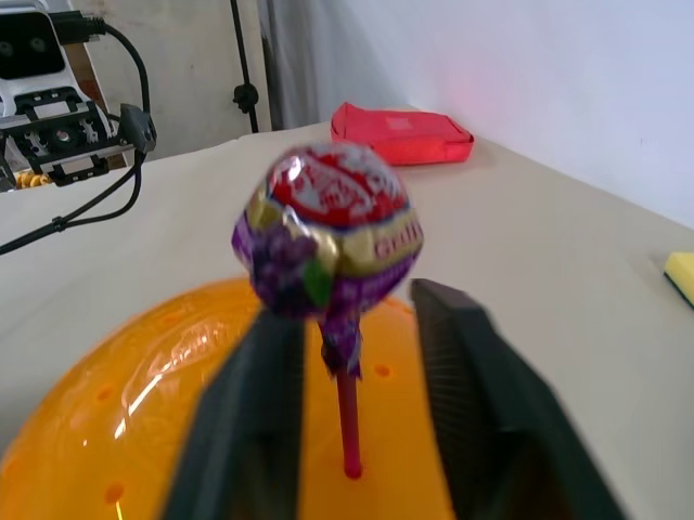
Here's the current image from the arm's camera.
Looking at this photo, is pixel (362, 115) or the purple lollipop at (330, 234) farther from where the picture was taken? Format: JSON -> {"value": "pixel (362, 115)"}
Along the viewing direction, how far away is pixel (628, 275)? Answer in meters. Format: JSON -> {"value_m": 0.413}
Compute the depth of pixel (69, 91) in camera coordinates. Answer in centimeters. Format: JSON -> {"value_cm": 25.8}
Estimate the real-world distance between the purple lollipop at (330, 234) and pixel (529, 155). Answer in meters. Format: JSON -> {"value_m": 0.688}
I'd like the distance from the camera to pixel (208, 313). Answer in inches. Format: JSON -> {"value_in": 6.7}
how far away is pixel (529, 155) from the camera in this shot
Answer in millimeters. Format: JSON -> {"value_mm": 665}
